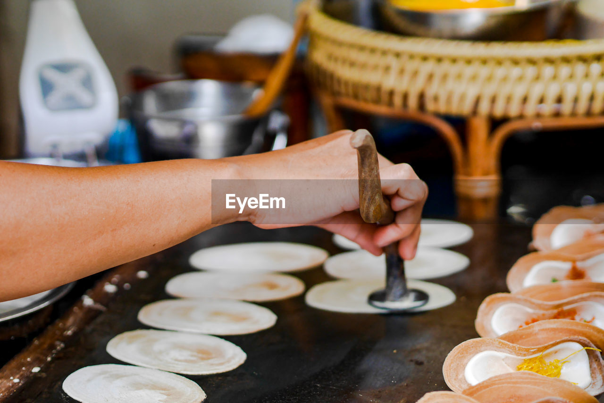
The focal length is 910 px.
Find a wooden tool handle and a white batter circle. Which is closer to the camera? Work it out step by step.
Wooden tool handle: at (278, 72), depth ≈ 129.6 cm
White batter circle: at (235, 286), depth ≈ 92.1 cm
Compare the depths: 92.1 < 129.6
Closer to the camera: white batter circle
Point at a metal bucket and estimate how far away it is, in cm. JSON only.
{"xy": [202, 121], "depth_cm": 116.6}
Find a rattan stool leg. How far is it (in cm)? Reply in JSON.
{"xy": [478, 174], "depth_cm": 114.3}
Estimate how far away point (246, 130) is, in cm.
121.2
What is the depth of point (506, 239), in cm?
98.3
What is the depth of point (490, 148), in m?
1.128
